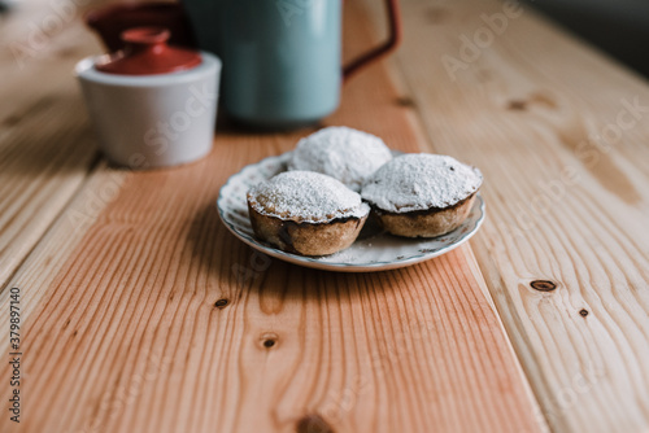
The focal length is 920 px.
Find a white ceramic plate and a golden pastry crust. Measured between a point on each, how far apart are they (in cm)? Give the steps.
White ceramic plate: at (347, 258), depth ≈ 54.3 cm
Golden pastry crust: at (306, 234), depth ≈ 52.7 cm
Gap in the image plane ≈ 2.8 cm
Depth gap = 54.3 − 52.7 = 1.6 cm
Straight-line distance = √(gap in the image plane² + depth gap²) = √(2.8² + 1.6²) = 3.2 cm
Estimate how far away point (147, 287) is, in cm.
53.4
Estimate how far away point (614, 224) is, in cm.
60.7
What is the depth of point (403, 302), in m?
0.520
